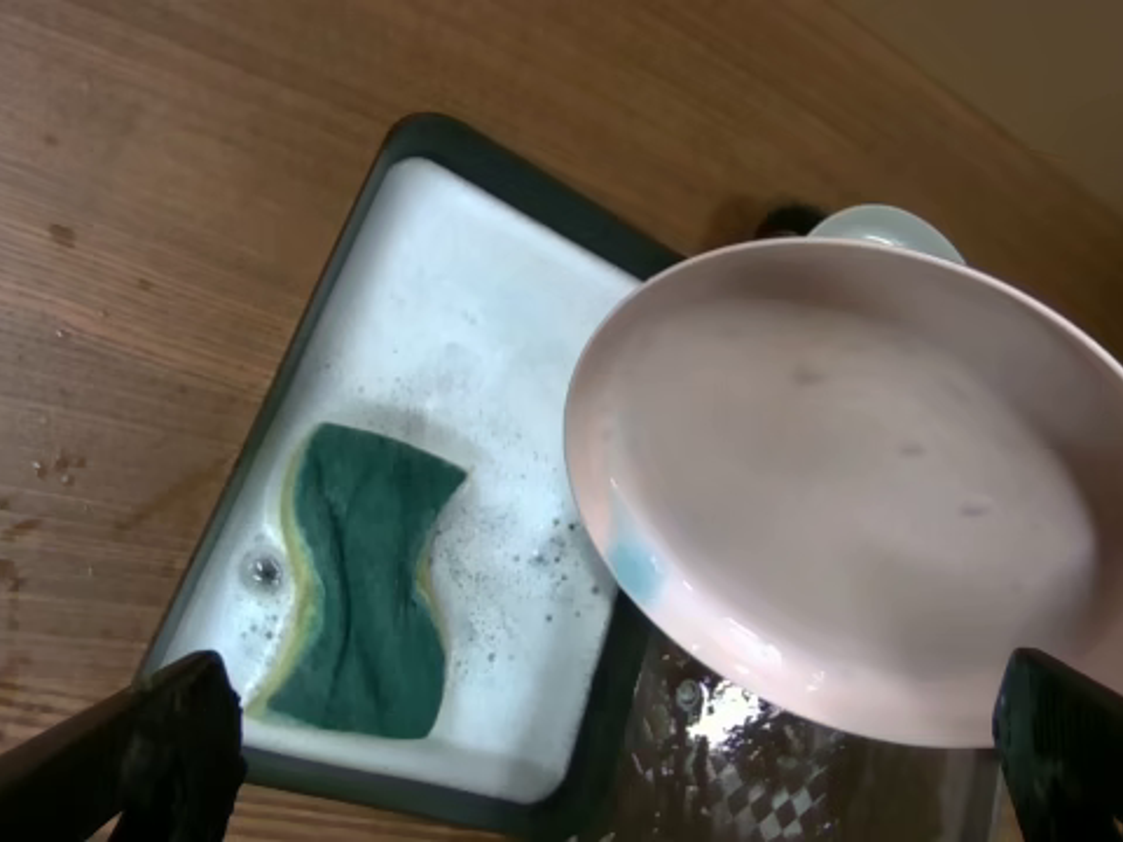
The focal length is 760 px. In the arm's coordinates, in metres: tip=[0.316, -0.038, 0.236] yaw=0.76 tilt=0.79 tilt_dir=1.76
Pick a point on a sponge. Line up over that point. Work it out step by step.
Sponge: pixel (368, 574)
Going straight down, the gripper lands at: (334, 602)
Offset right in the image: about 0.012 m
Offset up in the image: about 0.011 m
Image right, in the arm's axes = (cos(yaw), sin(yaw)) = (cos(0.76), sin(0.76)) = (0.725, 0.689)
Image up, in the arm's axes = (-sin(yaw), cos(yaw)) = (-0.689, 0.725)
Move = offset right * image right + offset up * image up = 0.012 * (0.725, 0.689) + 0.011 * (-0.689, 0.725) = (0.001, 0.016) m
New position = tip + move = (0.316, -0.038) + (0.001, 0.016) = (0.317, -0.022) m
Length of the move = sqrt(0.001^2 + 0.016^2) = 0.016 m
Lined up before the move (within 0.02 m)? 0.016 < 0.02, so yes
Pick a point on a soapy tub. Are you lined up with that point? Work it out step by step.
Soapy tub: pixel (455, 279)
Going straight down, the gripper lands at: (334, 602)
Offset right in the image: about 0.046 m
Offset up in the image: about 0.144 m
Image right, in the arm's axes = (cos(yaw), sin(yaw)) = (cos(0.76), sin(0.76)) = (0.725, 0.689)
Image up, in the arm's axes = (-sin(yaw), cos(yaw)) = (-0.689, 0.725)
Move = offset right * image right + offset up * image up = 0.046 * (0.725, 0.689) + 0.144 * (-0.689, 0.725) = (-0.066, 0.136) m
New position = tip + move = (0.316, -0.038) + (-0.066, 0.136) = (0.250, 0.098) m
Length of the move = sqrt((-0.066)^2 + 0.136^2) = 0.151 m
Lined up (within 0.02 m)? 0.151 >= 0.02, so no
